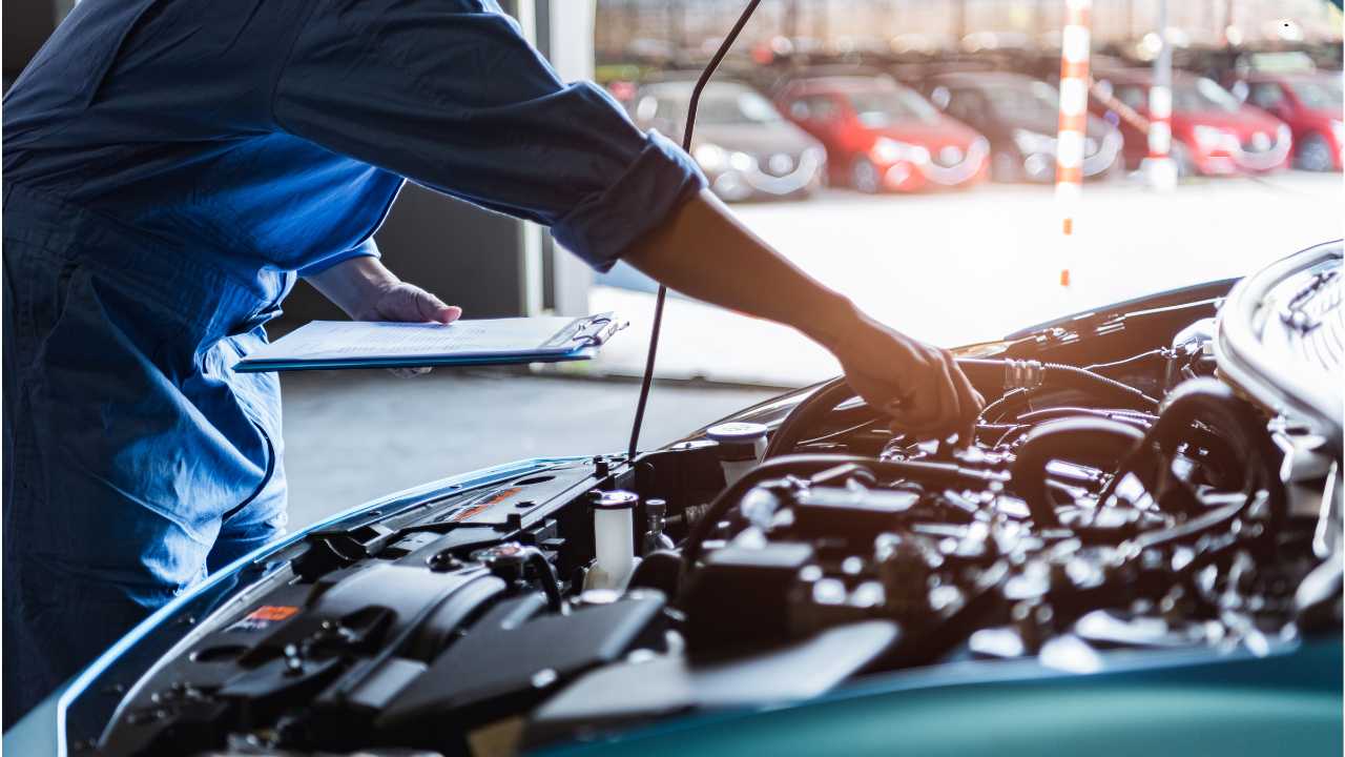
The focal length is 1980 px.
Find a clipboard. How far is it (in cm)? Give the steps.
Position in the image: (433, 343)
Edge pixels: (234, 364), (624, 326)
Apparent size = sqrt((624 - 234)^2 + (364 - 326)^2) = 392 px
True size ≈ 30.0 cm
Depth = focal length * true size / apparent size = 1980 * 30.0 / 392 = 151.5 cm
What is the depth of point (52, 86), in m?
1.538
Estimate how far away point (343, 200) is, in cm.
163.1
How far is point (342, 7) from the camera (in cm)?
136.7
